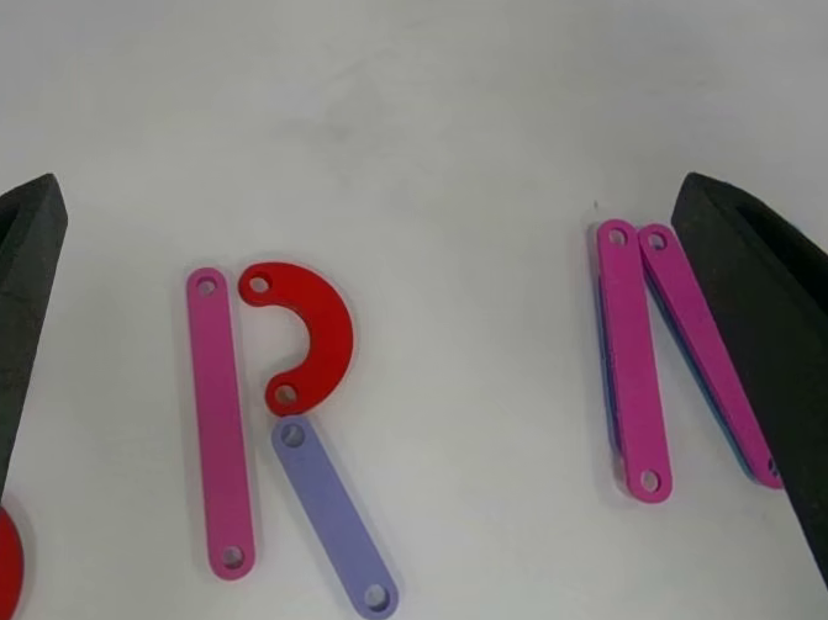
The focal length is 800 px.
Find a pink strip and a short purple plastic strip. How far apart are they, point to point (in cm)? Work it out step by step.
Pink strip: at (220, 434), depth: about 32.8 cm
Short purple plastic strip: at (307, 469), depth: about 32.7 cm
Difference across the image: about 3.9 cm
Depth difference = 32.8 - 32.7 = 0.1 cm
Total distance = sqrt(difference across the image^2 + depth difference^2) = sqrt(3.9^2 + 0.1^2) = 3.9 cm
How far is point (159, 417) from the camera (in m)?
0.334
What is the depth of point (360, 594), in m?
0.313
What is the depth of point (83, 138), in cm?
38.2
